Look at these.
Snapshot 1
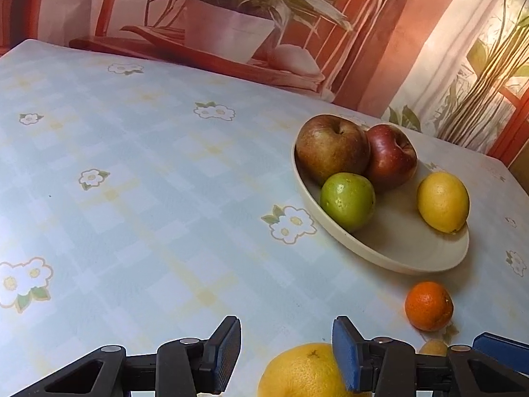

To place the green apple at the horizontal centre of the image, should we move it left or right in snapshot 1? left
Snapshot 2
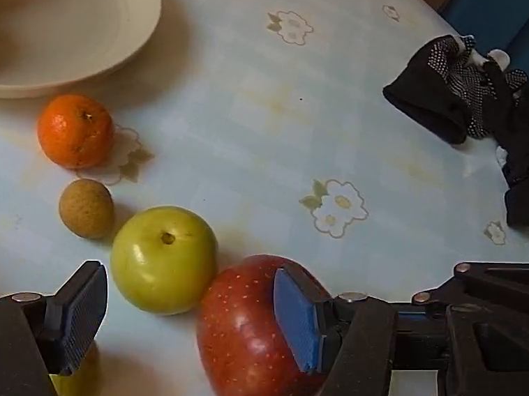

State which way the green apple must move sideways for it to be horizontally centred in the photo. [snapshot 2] right
